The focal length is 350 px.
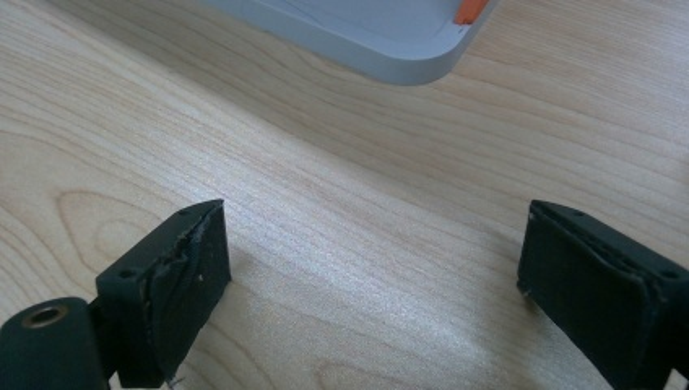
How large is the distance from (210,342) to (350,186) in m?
0.059

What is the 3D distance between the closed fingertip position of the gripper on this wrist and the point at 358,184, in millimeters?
11

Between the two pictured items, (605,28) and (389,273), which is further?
(605,28)

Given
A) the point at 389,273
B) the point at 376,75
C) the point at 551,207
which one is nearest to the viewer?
the point at 551,207

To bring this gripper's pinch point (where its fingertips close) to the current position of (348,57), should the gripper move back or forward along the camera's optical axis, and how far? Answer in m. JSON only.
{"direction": "forward", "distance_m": 0.024}

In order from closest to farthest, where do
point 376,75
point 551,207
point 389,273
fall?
point 551,207 < point 389,273 < point 376,75

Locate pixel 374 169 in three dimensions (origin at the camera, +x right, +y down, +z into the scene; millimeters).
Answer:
(10, -8, 116)

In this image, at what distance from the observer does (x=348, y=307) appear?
96 mm

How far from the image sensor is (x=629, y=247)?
6.4 centimetres

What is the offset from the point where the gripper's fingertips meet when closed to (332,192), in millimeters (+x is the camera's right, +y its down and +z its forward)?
(-13, -7, 0)

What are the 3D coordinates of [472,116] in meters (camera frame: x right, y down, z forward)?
(0.046, -0.028, 0.127)

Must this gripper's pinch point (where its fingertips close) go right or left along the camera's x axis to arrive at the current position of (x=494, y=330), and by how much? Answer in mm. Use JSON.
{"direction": "right", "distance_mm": 31}

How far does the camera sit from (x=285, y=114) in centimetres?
12.8

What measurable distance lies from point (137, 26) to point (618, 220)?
19.7cm

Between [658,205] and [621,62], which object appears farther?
[621,62]

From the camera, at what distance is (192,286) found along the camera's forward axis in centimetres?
7.0

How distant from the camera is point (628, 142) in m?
0.121

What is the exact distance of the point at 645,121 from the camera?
126 millimetres

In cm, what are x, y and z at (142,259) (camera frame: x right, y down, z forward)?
(-3.4, 1.1, 6.0)

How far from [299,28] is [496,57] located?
8.0 cm

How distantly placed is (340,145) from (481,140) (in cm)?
4.9

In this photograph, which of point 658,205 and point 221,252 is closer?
point 221,252

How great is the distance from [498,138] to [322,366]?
3.64 inches

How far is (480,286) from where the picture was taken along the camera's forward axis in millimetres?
98

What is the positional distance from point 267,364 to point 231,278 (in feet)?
0.083

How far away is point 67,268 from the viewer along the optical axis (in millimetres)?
101

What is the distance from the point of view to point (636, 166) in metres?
0.117
